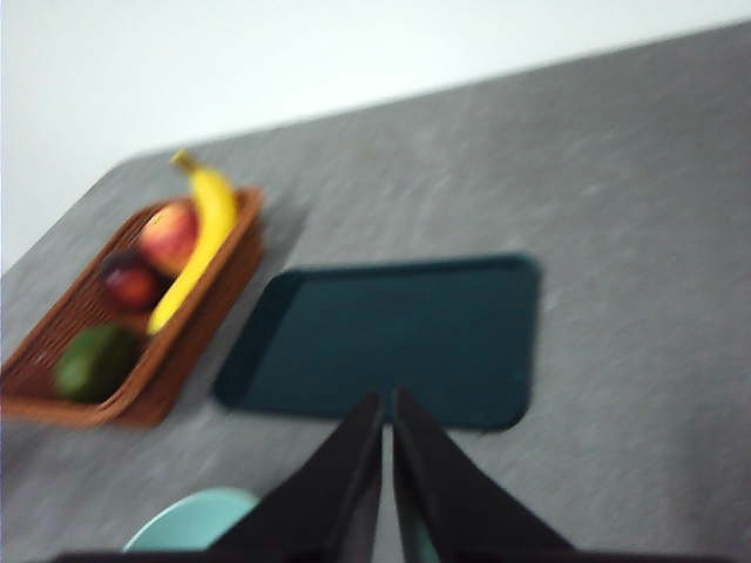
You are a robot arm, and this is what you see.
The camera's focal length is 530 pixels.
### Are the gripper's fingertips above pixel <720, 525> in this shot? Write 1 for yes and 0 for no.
1.

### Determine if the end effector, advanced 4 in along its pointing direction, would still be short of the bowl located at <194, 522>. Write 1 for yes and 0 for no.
1

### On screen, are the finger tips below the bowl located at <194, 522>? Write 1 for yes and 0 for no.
0.

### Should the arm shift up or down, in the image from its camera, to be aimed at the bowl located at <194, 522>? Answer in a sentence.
Nudge it down.

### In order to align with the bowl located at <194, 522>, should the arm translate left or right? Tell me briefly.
Looks like left.

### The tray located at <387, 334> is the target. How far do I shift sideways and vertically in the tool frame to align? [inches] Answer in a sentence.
Aligning the claw with the tray located at <387, 334> in the end effector's frame takes 0.1 in to the right and 5.0 in down.

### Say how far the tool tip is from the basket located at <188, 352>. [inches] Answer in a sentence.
The fingertips are 15.7 in from the basket located at <188, 352>.

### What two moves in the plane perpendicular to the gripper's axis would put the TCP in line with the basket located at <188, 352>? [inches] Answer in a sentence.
To line the gripper up with the basket located at <188, 352> in its own frame, it should move 7.0 in to the left and 6.4 in down.

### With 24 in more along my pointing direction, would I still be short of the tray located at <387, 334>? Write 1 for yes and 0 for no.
0

